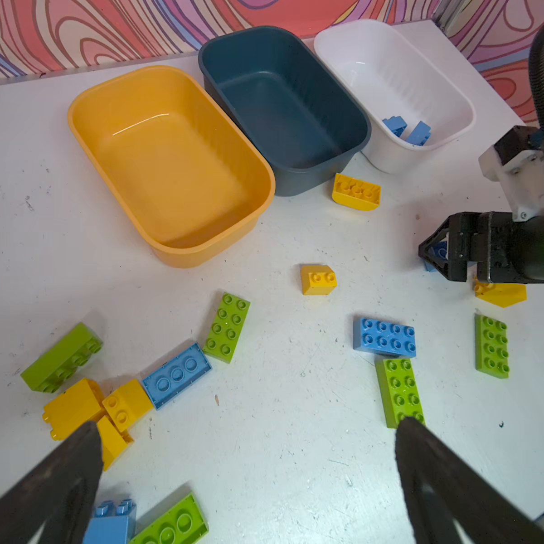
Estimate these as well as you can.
the green brick seen at (56, 365) width (real):
32 millimeters.
nearer the camera, the green brick seen at (56, 365) or the white bin:
The green brick.
estimated depth of the blue lego seen at (186, 367):
311 millimeters.
the green lego seen at (491, 331) distance from viewpoint:
363 millimeters.
